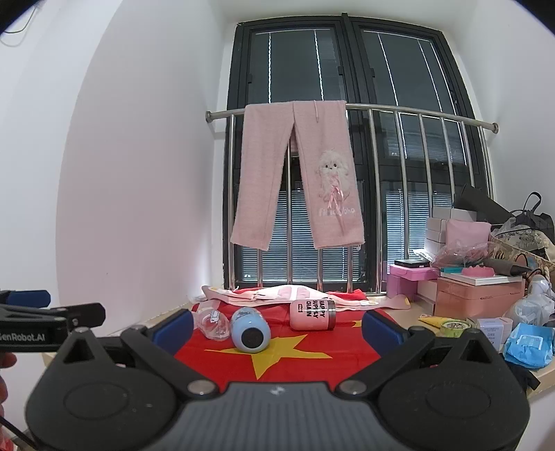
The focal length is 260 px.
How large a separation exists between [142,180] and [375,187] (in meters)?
0.942

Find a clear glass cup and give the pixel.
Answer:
(212, 323)

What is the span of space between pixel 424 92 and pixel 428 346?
1630mm

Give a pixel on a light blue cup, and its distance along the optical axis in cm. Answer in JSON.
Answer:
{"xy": [250, 330], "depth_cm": 50.7}

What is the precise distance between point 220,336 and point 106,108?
2.170 feet

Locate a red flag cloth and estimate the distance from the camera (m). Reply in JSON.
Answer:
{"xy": [305, 350], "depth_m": 0.528}

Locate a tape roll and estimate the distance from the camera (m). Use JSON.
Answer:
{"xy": [454, 326], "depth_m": 0.487}

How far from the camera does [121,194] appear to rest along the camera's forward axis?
23.72 inches

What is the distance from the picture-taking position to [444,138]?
3.474 feet

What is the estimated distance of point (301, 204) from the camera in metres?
1.149

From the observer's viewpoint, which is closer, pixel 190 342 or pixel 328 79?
pixel 190 342

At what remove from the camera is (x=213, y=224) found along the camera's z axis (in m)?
1.272

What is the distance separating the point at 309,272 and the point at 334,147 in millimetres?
564

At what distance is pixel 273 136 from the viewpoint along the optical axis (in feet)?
3.471

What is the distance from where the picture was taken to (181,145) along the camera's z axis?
92.1 centimetres

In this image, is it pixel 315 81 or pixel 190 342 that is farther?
pixel 315 81

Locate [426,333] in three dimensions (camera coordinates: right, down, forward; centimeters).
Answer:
(5.5, 3.1, 8.2)

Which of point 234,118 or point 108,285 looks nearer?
point 108,285

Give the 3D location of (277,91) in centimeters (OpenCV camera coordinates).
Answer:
(-1.5, -88.7, 124.3)

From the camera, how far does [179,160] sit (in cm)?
91.4

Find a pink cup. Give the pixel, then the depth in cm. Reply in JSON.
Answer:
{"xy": [313, 314], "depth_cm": 63.9}

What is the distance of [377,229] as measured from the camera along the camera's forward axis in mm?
1084
